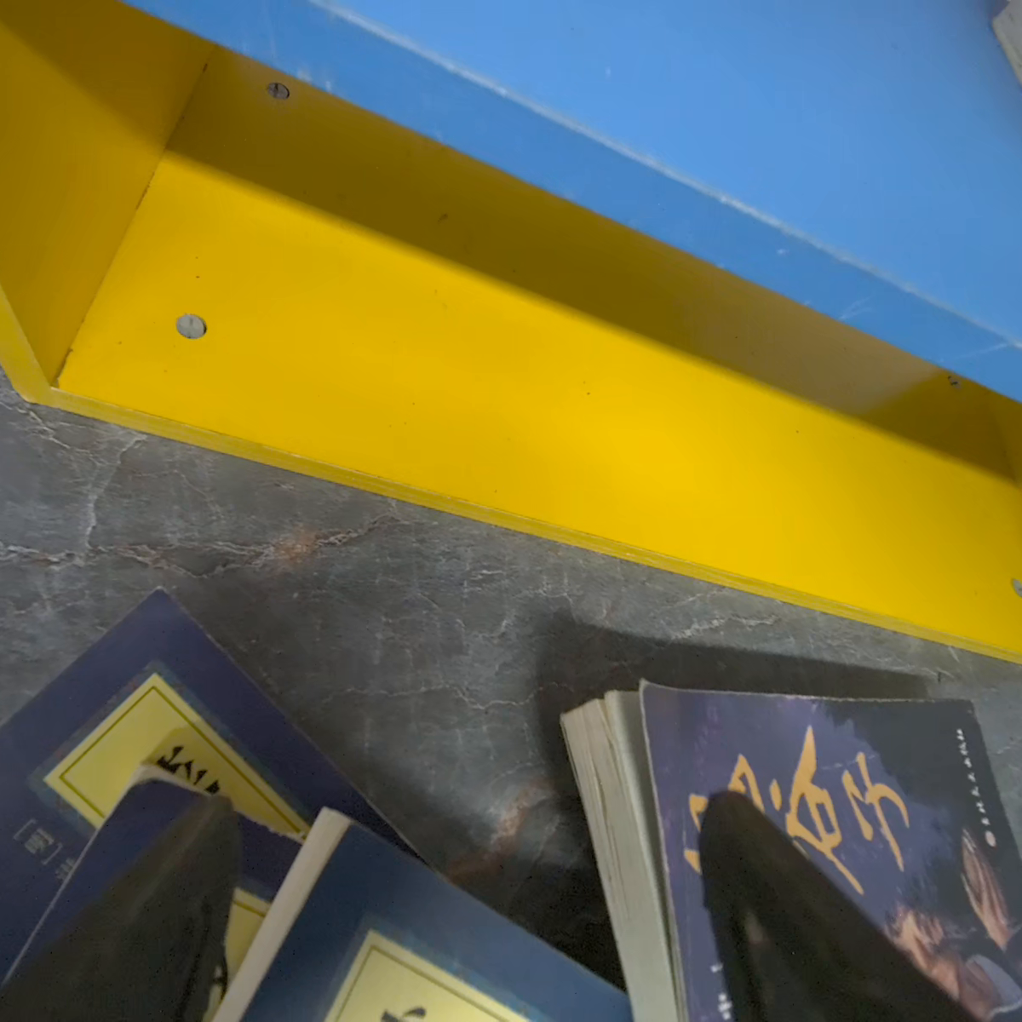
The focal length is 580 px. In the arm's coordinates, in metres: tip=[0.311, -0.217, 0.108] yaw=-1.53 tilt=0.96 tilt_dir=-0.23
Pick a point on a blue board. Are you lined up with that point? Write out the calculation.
Blue board: at (819, 140)
Going straight down, the gripper lands at: (387, 826)
Offset right in the image ≈ 0.066 m
Offset up in the image ≈ 0.125 m
Image right, in the arm's axes = (cos(yaw), sin(yaw)) = (cos(-1.53), sin(-1.53)) = (0.041, -0.999)
Image up, in the arm's axes = (-sin(yaw), cos(yaw)) = (0.999, 0.041)
Move = offset right × image right + offset up × image up = 0.066 × (0.041, -0.999) + 0.125 × (0.999, 0.041) = (0.128, -0.061) m
Goal = tip + move = (0.311, -0.217) + (0.128, -0.061) = (0.439, -0.278) m
Length of the move = √(0.128² + (-0.061)²) = 0.142 m
Lined up (within 0.02 m)? 0.142 ≥ 0.02, so no
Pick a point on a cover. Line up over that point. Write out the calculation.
Cover: at (870, 775)
Going straight down, the gripper lands at: (387, 826)
Offset right in the image ≈ 0.197 m
Offset up in the image ≈ 0.010 m
Image right, in the arm's axes = (cos(yaw), sin(yaw)) = (cos(-1.53), sin(-1.53)) = (0.041, -0.999)
Image up, in the arm's axes = (-sin(yaw), cos(yaw)) = (0.999, 0.041)
Move = offset right × image right + offset up × image up = 0.197 × (0.041, -0.999) + 0.010 × (0.999, 0.041) = (0.018, -0.196) m
Goal = tip + move = (0.311, -0.217) + (0.018, -0.196) = (0.329, -0.413) m
Length of the move = √(0.018² + (-0.196)²) = 0.197 m
Lined up already (within 0.02 m)? 0.197 ≥ 0.02, so no
